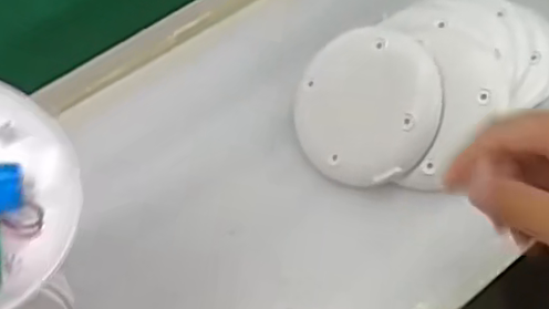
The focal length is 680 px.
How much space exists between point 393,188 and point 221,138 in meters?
0.13

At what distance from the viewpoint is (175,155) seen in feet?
1.63

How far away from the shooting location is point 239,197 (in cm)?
47.6

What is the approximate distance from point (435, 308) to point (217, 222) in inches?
6.10

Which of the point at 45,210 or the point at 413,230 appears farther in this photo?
the point at 413,230

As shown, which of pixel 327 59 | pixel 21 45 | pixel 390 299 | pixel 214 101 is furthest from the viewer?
pixel 21 45

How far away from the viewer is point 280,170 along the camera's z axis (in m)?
0.48

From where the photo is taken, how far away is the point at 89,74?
0.57m

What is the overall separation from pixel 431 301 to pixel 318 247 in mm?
81

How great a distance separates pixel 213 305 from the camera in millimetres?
438

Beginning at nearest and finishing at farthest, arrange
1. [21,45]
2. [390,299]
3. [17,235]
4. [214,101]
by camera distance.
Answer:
[17,235] < [390,299] < [214,101] < [21,45]

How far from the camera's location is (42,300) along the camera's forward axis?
0.40 m

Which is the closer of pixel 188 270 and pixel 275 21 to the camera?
pixel 188 270

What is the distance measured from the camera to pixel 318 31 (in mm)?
567

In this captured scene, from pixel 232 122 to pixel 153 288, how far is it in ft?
0.45

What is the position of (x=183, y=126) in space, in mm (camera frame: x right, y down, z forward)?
(-65, -20, 513)

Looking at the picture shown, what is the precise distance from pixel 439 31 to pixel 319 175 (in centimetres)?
13.0

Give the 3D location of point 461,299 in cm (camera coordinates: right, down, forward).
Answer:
(11.9, 9.3, 42.6)

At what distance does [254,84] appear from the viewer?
0.54 m

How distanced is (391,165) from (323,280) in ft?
0.28

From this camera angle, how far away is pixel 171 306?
0.44 m

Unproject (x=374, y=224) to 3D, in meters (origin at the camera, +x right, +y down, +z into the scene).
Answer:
(0.067, 0.047, 0.454)
